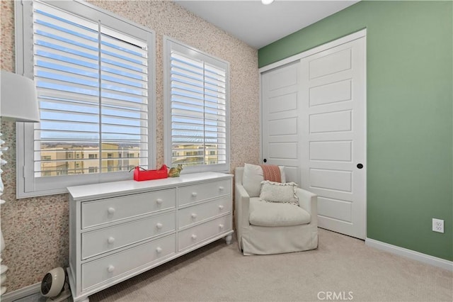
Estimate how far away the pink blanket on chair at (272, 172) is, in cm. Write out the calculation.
Opposite edges: (262, 173), (280, 173)
Physical size ≈ 24.8 cm
Size in the image = 280 - 262 = 18 px
Focal length ≈ 210 px
Depth = focal length × physical size / size in the image = 210 × 24.8 / 18 = 289.3 cm
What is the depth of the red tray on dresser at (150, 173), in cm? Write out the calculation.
Opposite edges: (133, 174), (168, 171)
Physical size ≈ 34.0 cm
Size in the image = √((168 - 133)² + (174 - 171)²) = 35 px
Depth = focal length × physical size / size in the image = 210 × 34.0 / 35 = 204.0 cm
